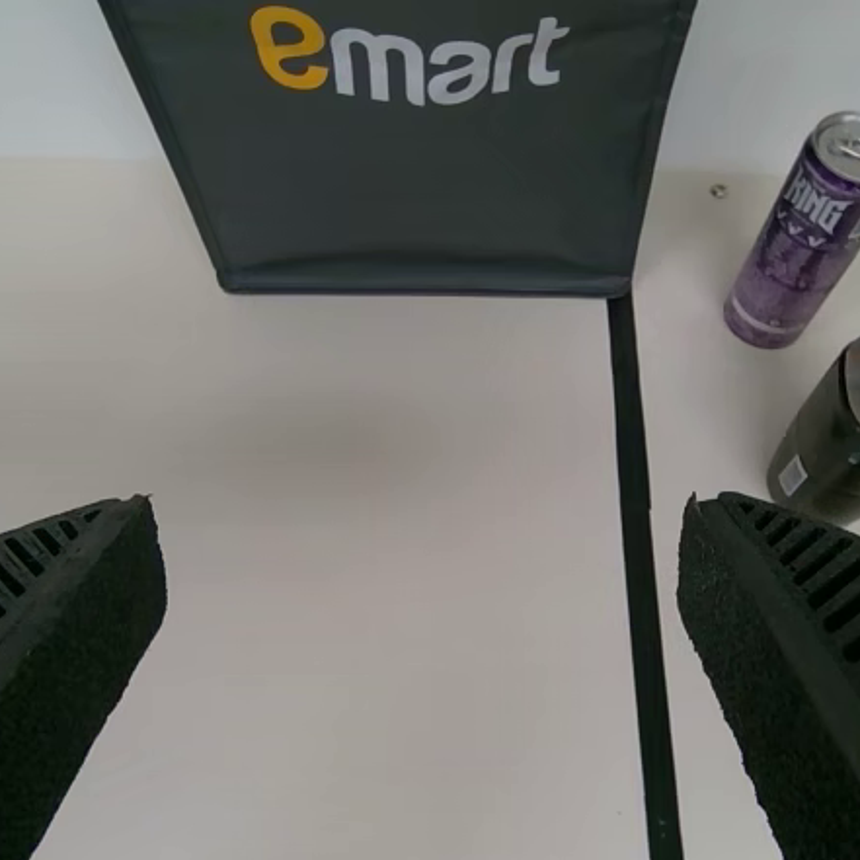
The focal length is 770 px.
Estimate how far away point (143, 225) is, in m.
0.573
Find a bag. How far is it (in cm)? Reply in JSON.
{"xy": [381, 145], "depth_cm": 41.4}
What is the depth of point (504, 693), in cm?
42.9
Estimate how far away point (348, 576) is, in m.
0.457
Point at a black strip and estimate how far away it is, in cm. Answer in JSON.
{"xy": [626, 394], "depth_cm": 51.6}
